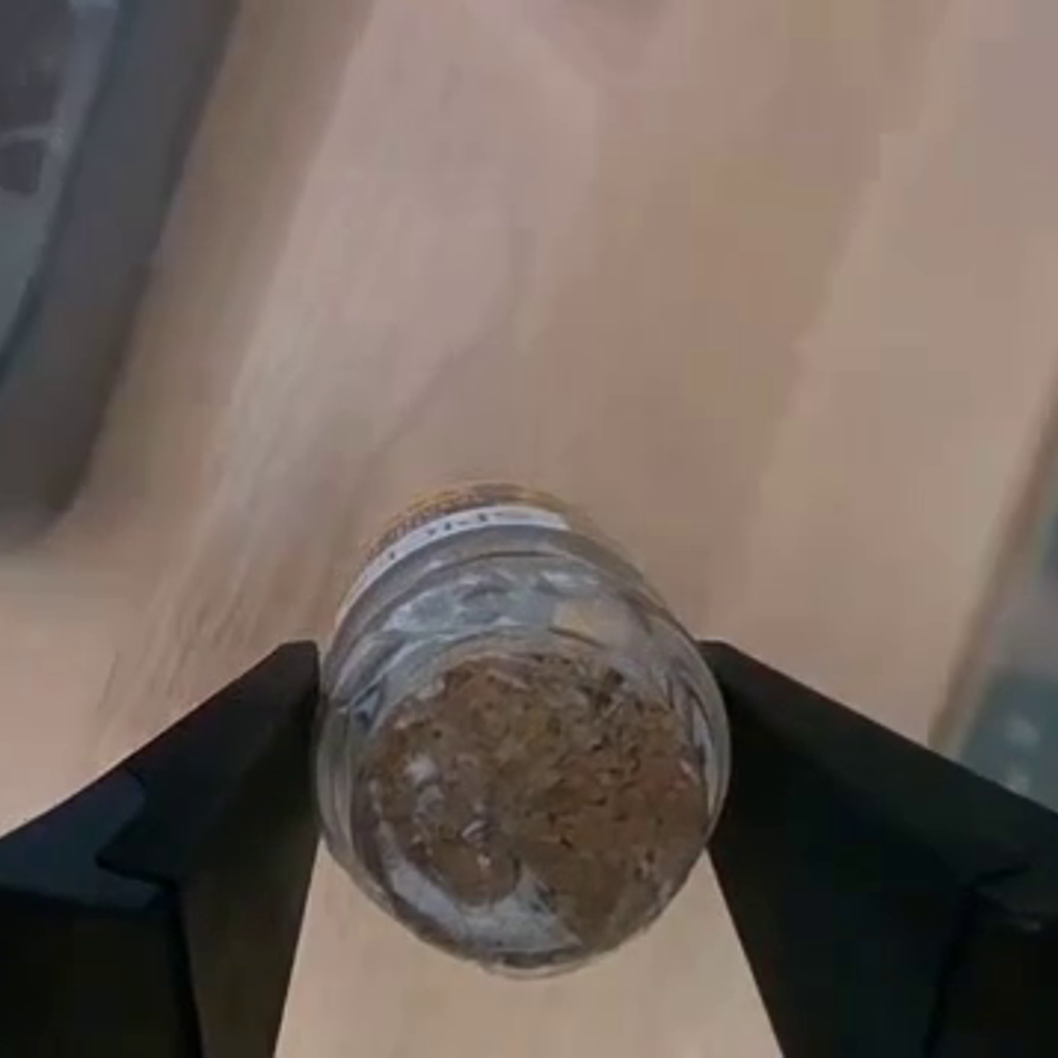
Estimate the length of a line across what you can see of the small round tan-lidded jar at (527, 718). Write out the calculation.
Real size ≈ 3.9 cm
Edges: (361, 886), (654, 592)
Size in the image = sqrt((654 - 361)^2 + (886 - 592)^2) = 415 px
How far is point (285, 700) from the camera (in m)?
0.09
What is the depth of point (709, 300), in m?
0.17
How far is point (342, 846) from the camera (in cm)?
8.6
